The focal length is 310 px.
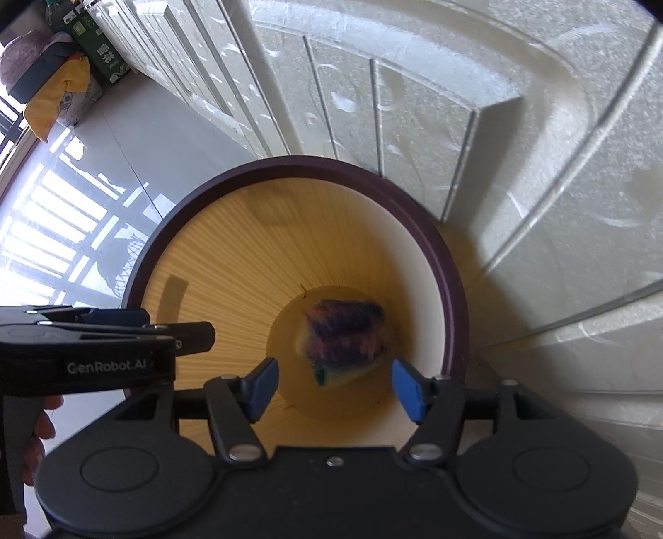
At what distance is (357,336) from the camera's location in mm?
370

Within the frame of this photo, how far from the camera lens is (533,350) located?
19.9cm

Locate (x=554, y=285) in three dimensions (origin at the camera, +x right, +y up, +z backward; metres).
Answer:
(0.109, 0.002, -0.128)

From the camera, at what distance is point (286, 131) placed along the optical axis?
0.265 m

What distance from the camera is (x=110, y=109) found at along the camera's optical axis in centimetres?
76.4

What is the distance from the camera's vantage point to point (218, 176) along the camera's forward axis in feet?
0.701

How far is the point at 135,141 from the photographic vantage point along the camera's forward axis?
651mm

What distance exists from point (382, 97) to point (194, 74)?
0.353 meters

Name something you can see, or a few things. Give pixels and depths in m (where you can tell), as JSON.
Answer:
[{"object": "green box", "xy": [100, 54]}, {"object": "yellow bag", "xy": [54, 95]}, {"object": "bin", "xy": [448, 265], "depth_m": 0.170}]

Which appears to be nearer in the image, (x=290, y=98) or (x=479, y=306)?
(x=290, y=98)

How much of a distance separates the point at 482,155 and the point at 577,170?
0.045m

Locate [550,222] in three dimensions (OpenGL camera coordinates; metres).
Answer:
(0.087, 0.027, -0.103)

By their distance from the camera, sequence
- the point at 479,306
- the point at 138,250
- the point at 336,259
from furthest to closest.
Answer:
1. the point at 138,250
2. the point at 336,259
3. the point at 479,306

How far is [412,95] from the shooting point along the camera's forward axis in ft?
0.364

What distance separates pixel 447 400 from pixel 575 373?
0.160 m

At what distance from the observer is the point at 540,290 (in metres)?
0.143

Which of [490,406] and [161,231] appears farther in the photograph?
[161,231]

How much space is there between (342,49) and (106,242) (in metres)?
0.709
